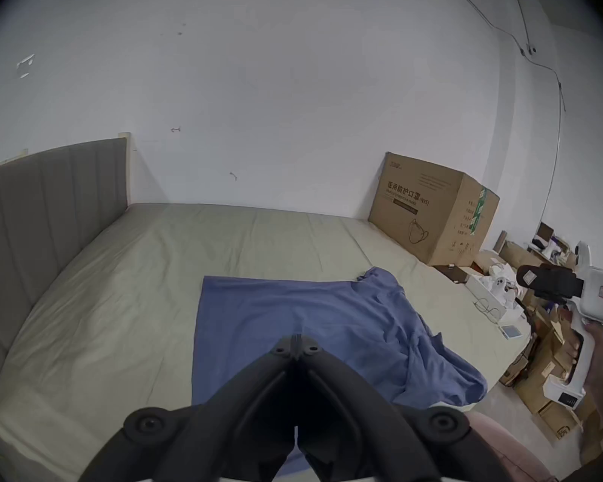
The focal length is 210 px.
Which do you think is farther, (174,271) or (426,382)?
(174,271)

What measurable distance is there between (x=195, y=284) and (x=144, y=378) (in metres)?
0.28

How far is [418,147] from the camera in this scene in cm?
132.3

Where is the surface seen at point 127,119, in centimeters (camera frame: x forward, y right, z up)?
(74.1, -88.1, 63.7)

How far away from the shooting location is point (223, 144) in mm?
986

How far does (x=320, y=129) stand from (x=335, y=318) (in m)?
1.01

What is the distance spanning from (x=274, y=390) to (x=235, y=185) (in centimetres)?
115.2

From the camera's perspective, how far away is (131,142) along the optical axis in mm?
802

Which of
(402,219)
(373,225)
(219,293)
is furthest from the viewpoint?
(373,225)

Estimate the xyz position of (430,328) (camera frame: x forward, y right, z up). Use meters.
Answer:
(0.527, 0.384, -0.254)

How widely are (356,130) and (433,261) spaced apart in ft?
2.81

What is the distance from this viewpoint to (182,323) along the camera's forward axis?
383 mm

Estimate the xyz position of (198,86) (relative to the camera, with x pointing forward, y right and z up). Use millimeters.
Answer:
(804, -498, 776)

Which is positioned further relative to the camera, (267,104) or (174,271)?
(267,104)

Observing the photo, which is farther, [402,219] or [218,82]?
[402,219]

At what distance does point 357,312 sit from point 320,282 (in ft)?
0.47

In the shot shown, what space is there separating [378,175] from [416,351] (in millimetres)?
1195

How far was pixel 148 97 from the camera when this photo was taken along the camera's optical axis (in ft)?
2.41

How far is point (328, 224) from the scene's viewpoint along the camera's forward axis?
117.0 centimetres

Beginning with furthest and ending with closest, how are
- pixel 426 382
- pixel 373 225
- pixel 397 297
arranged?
pixel 373 225 → pixel 397 297 → pixel 426 382

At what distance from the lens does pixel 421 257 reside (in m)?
1.01

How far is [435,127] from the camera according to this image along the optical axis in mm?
1278

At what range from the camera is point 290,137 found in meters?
1.08
